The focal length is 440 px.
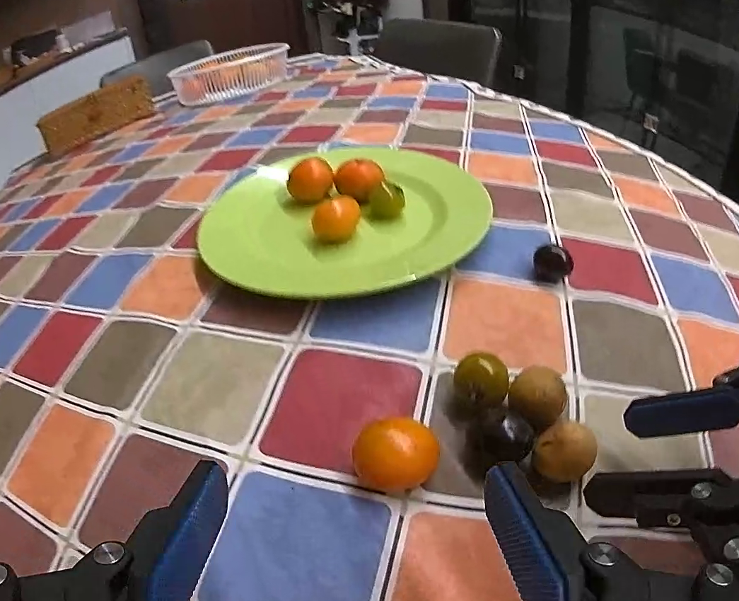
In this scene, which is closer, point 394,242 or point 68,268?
point 394,242

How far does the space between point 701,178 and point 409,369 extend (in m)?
1.417

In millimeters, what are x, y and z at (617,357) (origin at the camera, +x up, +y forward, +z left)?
(-29, 218, -142)

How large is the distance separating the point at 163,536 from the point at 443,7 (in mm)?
2149

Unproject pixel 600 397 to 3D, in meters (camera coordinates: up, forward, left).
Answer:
(-0.047, 0.198, -0.120)

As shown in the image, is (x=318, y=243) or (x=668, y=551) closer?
(x=668, y=551)

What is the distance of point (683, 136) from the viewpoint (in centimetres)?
105.7

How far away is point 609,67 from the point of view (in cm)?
117.6

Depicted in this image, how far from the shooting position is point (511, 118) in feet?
1.763

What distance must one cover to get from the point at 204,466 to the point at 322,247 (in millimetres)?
220

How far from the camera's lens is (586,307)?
250 mm

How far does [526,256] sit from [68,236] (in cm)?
45.9

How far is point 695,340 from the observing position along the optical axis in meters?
0.223

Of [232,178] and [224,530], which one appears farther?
[232,178]

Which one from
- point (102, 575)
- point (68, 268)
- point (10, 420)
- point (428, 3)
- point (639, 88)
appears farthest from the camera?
point (428, 3)

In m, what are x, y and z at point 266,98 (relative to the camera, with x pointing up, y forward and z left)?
(0.371, 0.717, 0.182)

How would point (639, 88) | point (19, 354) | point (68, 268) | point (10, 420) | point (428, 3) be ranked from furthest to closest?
1. point (428, 3)
2. point (639, 88)
3. point (68, 268)
4. point (19, 354)
5. point (10, 420)

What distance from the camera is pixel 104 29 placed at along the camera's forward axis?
56.52 inches

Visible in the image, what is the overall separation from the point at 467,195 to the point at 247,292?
17.9 cm

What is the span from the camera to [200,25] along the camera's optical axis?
186.8 centimetres

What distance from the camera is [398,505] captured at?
16.7 centimetres

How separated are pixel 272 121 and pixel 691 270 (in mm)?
549

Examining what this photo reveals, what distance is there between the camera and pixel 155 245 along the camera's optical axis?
1.140 ft
